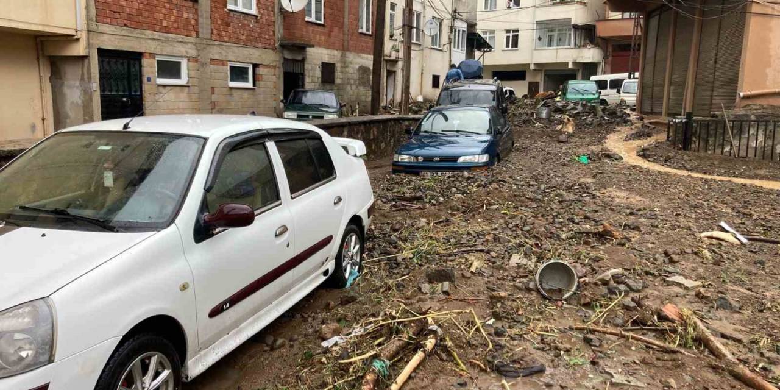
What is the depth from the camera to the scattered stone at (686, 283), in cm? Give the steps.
Edge pixels: (667, 277), (700, 287)
Physical size across the line of sight ≈ 28.8 cm
Size in the image = √((700 - 667)² + (287 - 277)²) = 34 px
Focal length ≈ 590 px
Distance = focal length × physical size / size in the image = 590 × 28.8 / 34 = 499.8 cm
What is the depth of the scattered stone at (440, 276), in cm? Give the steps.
Edge pixels: (425, 275), (454, 275)
Physical size across the line of sight ≈ 25.4 cm
Size in the image = 454 - 425 = 29 px
Distance = focal length × physical size / size in the image = 590 × 25.4 / 29 = 516.8 cm
